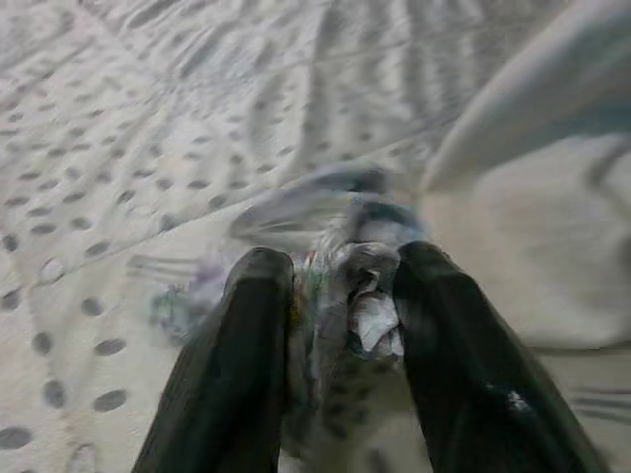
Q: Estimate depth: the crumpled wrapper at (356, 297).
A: 9.3 centimetres
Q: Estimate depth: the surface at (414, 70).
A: 27.9 centimetres
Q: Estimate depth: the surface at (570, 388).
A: 11.6 centimetres
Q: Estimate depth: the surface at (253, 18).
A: 33.1 centimetres
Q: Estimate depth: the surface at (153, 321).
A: 12.9 centimetres
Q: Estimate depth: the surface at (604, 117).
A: 12.8 centimetres
